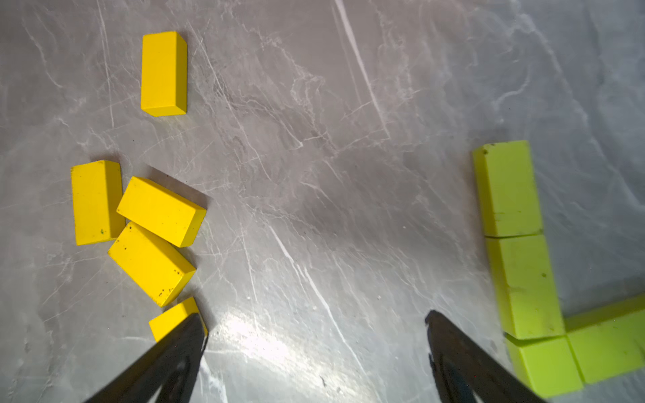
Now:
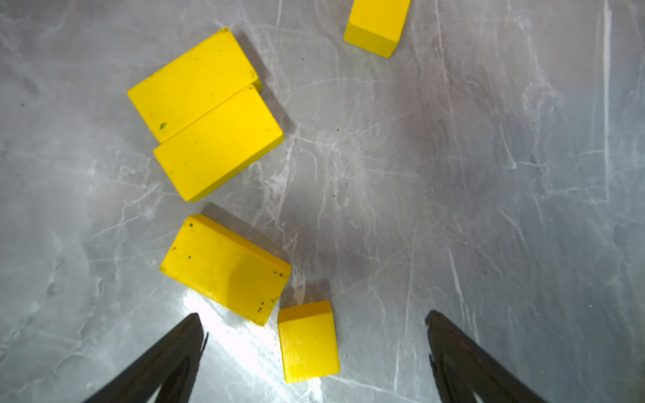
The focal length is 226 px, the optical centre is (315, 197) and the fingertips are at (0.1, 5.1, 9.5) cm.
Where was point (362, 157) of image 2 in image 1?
[189, 186]
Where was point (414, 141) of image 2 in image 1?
[221, 160]
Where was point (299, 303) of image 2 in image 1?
[173, 305]
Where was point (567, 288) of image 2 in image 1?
[378, 220]
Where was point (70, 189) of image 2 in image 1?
[23, 280]
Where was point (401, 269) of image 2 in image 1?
[239, 254]
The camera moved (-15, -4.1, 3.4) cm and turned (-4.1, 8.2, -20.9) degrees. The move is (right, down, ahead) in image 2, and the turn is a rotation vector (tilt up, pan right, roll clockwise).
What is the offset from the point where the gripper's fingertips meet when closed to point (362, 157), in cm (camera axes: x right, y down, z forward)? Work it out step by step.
Same point in image 1: (189, 186)
Lens distortion: small
Corrected for the turn = (189, 186) rotated by (4.1, -8.2, 20.9) degrees = (158, 113)
Parallax in x = 158 - 362 = -204 px
Pixels from centre = 158 - 315 = -157 px
Depth = (focal length · move right - pixels from centre · move ahead) / parallax = (226 · (-15) - (-157) · 3.4) / (-204) = (-3390 - (-533.8)) / (-204) = -2856.2 / (-204) = 14.0 cm
Right of the camera ≈ 2.9 cm
Down from the camera ≈ -2.3 cm
Offset = (right, down, depth) - fingertips = (2.9, -2.3, 14.0) - (0.1, 5.1, 9.5) = (2.8, -7.4, 4.5) cm
Between the fingers? no
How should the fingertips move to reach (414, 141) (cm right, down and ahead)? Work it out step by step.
Same point in image 1: (221, 160)
Lens distortion: small
Corrected for the turn = (221, 160) rotated by (4.1, -8.2, 20.9) degrees = (204, 100)
Parallax in x = 204 - 414 = -210 px
Pixels from centre = 204 - 315 = -111 px
Depth = (focal length · move right - pixels from centre · move ahead) / parallax = (226 · (-15) - (-111) · 3.4) / (-210) = (-3390 - (-377.4)) / (-210) = -3012.6 / (-210) = 14.3 cm
Right of the camera ≈ 6.3 cm
Down from the camera ≈ -3.3 cm
Offset = (right, down, depth) - fingertips = (6.3, -3.3, 14.3) - (0.1, 5.1, 9.5) = (6.2, -8.4, 4.8) cm
Between the fingers? no
